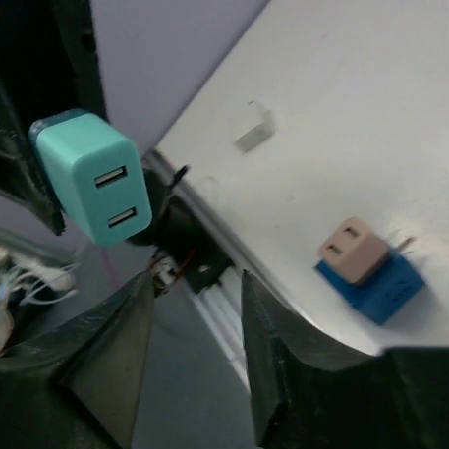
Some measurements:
A laser rangefinder at the camera fires one pulse that strikes both the tan socket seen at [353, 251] and the teal plug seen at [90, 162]. Does the reflection off the tan socket come back later?

yes

After a quarter turn clockwise, is the teal plug below or above the small white block seen at [252, 128]?

above

Which side of the tan socket do I put my fingers on to slide it farther from the gripper, right or left, in the camera view?

left

Of the two upright gridlines in a rule-of-thirds overlay, which one, right or left, is more distant from the tan socket?

left

If this camera image were flipped horizontally once, which side of the small white block seen at [252, 128] would the teal plug be on: left or right?

right

If y counts upward from the bottom of the image, does max(y of the tan socket, y of the teal plug) equal the y of the tan socket?

no

